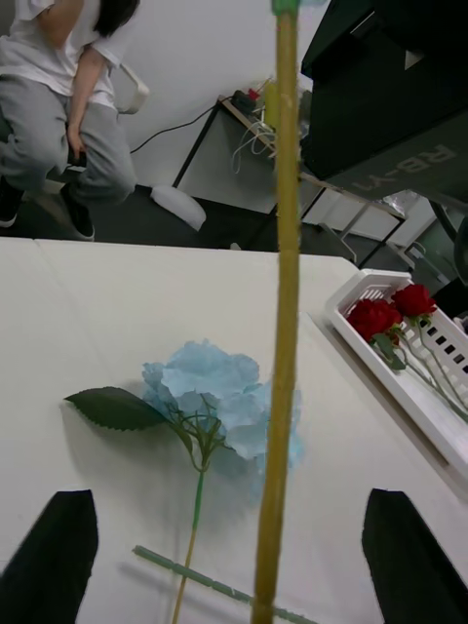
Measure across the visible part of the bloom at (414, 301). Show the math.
Physical span ≈ 7.0 cm
Edge pixels: (406, 286), (421, 315)
Apparent span = sqrt((421 - 406)^2 + (315 - 286)^2) = 33 px
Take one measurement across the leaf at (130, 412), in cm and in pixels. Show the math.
Physical span ≈ 8.5 cm
Edge pixels: (68, 397), (165, 421)
Apparent span = sqrt((165 - 68)^2 + (421 - 397)^2) = 100 px
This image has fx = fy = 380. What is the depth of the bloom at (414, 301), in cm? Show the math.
Depth = focal length * physical span / apparent span = 380 * 7.0 / 33 = 80.6 cm
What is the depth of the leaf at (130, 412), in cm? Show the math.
Depth = focal length * physical span / apparent span = 380 * 8.5 / 100 = 32.3 cm
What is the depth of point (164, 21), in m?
1.812
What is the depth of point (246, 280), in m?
0.674
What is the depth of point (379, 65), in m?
0.106
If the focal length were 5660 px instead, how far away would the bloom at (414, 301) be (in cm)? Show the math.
Depth = focal length * physical span / apparent span = 5660 * 7.0 / 33 = 1200.6 cm
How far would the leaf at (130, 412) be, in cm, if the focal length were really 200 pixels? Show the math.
Depth = focal length * physical span / apparent span = 200 * 8.5 / 100 = 17.0 cm
